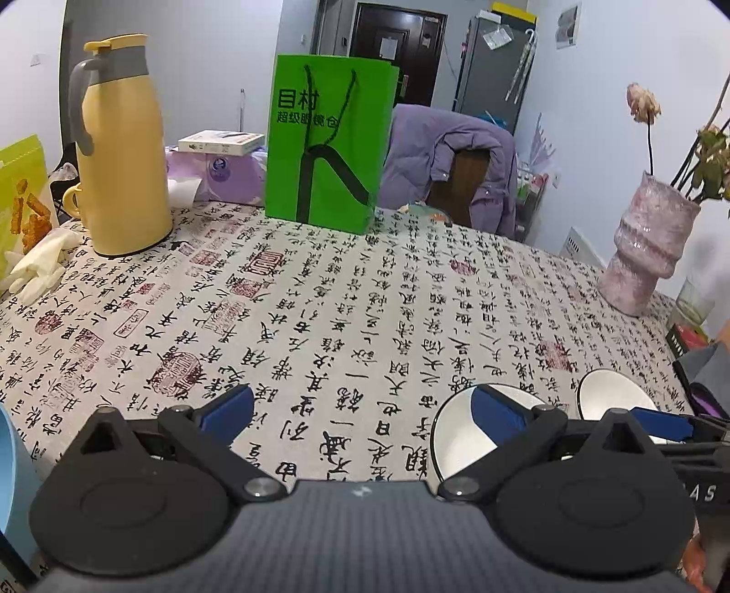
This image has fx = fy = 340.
1. In this picture, how far from the camera is the point at 215,269 in cm?
Roughly 40.2 cm.
2. How far does the point at 542,359 sit from the point at 280,203 in cm?
Roughly 44.3 cm.
3. which one closer to camera, the point at 280,203 or the point at 542,359?
The point at 542,359.
4. Can you estimate how far the point at 129,288 is from the point at 353,423 in cm?
Roughly 31.4 cm.
5. Please compute the straight-line distance between the point at 489,332 and the point at 451,168. (in cm)
Roughly 84.8 cm.
6. Tell me how far into the scene the point at 353,423 sits, measured from the camera. (in cm)
Roughly 26.4 cm.
7. What's the camera's distance to the point at 489,332 in cm?
Roughly 38.1 cm.
8. Depth to the point at 129,288, please. (in cm)
Roughly 34.8 cm.
